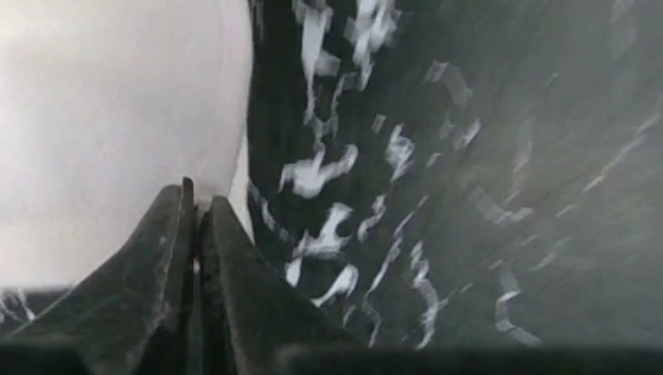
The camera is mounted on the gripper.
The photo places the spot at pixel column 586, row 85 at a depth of two hundred one millimetres.
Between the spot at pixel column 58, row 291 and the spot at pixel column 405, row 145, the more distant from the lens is the spot at pixel column 58, row 291.
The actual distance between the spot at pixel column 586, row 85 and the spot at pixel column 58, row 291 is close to one hundred seventy-five millimetres.
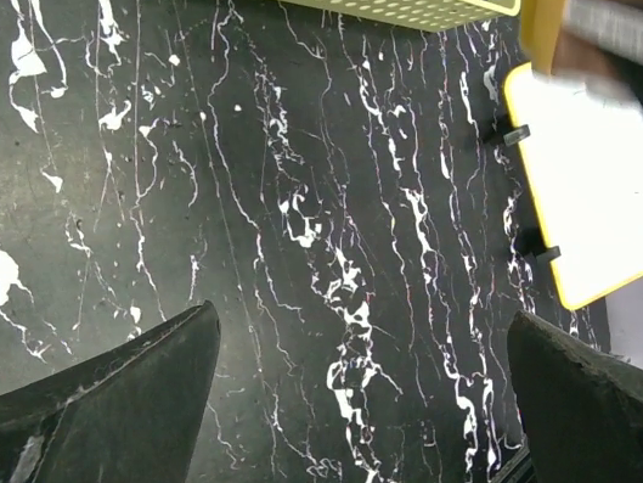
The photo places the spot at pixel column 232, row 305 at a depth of three hundred fifty millimetres.
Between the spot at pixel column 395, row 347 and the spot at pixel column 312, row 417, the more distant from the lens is the spot at pixel column 395, row 347.
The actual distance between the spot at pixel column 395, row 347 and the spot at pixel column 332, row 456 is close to one hundred five millimetres.
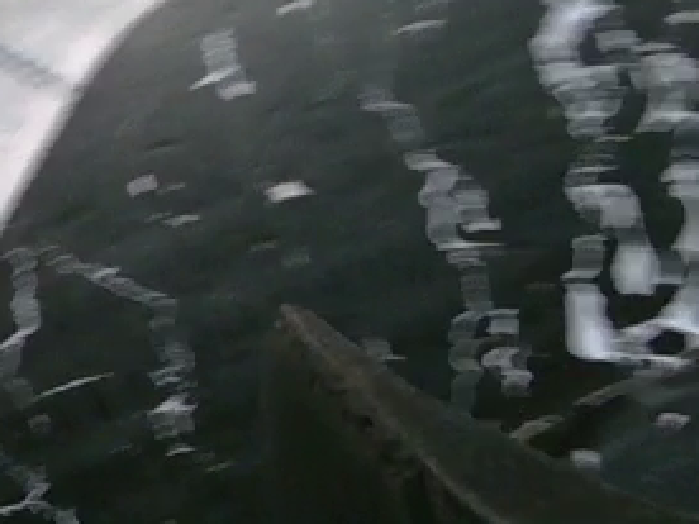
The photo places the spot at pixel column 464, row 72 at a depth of two hundred sixty millimetres.
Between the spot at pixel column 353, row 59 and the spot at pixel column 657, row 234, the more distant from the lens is the spot at pixel column 657, row 234.
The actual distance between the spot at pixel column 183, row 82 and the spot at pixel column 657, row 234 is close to one hundred thirty-four millimetres.
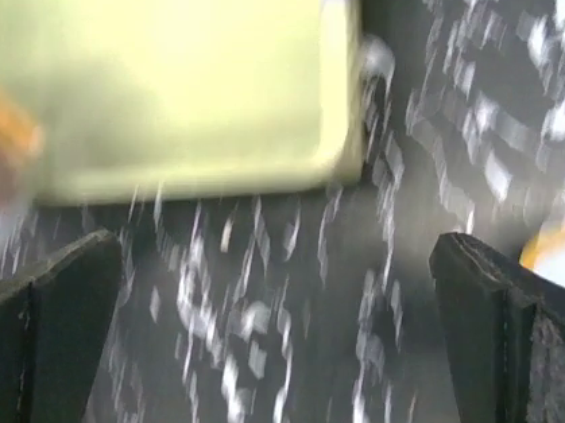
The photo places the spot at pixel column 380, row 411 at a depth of two hundred eighty-nine millimetres.
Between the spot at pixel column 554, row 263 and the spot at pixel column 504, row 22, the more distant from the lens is the spot at pixel column 504, row 22.
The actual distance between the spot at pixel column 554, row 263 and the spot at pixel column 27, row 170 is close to two hundred sixteen millimetres.
